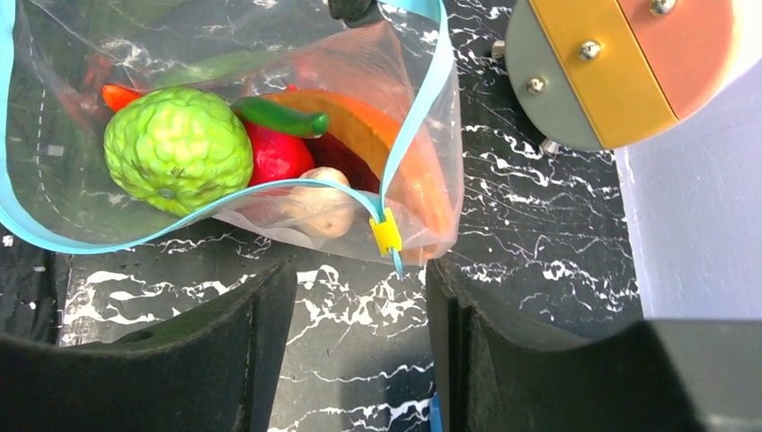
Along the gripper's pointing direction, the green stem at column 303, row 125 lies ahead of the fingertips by 0.06 m.
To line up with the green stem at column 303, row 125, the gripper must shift left.
